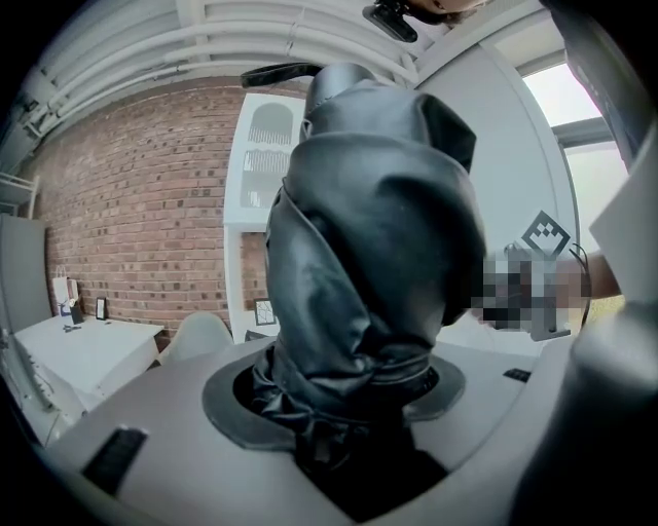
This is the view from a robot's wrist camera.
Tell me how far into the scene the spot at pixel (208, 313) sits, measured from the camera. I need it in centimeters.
71.8cm

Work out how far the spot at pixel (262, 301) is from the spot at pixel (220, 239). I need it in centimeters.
41.5cm

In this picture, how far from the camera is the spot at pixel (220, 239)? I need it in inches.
29.4in

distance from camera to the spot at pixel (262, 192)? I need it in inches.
21.2in

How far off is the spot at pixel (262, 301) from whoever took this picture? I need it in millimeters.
767mm

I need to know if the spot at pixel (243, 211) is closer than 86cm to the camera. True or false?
true

